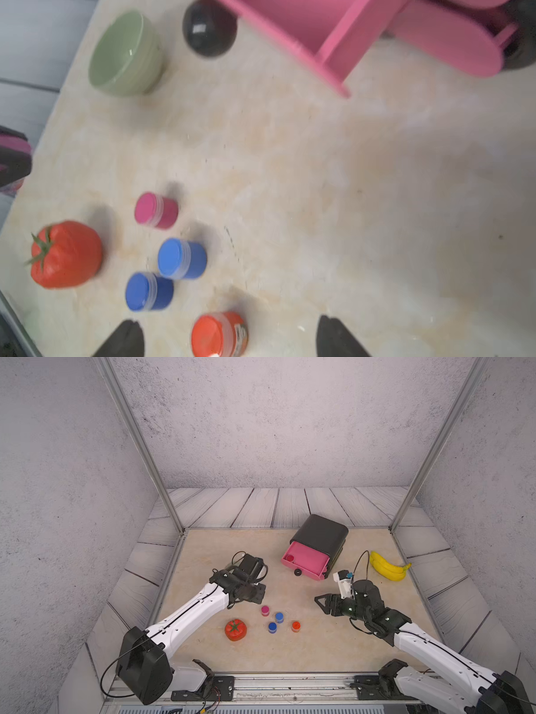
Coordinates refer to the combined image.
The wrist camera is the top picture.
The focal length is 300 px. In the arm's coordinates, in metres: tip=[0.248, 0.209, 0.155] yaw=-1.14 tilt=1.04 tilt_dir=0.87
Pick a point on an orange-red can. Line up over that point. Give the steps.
Orange-red can: at (217, 339)
Spot straight below the gripper: (355, 313)
Gap right in the picture ≈ -0.087 m
Gap up in the picture ≈ -0.017 m
Picture right, in the arm's axes = (cos(yaw), sin(yaw)) = (cos(-1.14), sin(-1.14)) = (0.418, -0.909)
Picture up, in the arm's axes = (-sin(yaw), cos(yaw)) = (0.909, 0.418)
Move = gap right · picture right + gap up · picture up = -0.087 · (0.418, -0.909) + (-0.017) · (0.909, 0.418) = (-0.052, 0.072) m
Target = tip + move = (0.248, 0.209) + (-0.052, 0.072) = (0.196, 0.281) m
Length of the move = √((-0.052)² + 0.072²) = 0.089 m
Already lined up (within 0.02 m)? 0.089 ≥ 0.02, so no
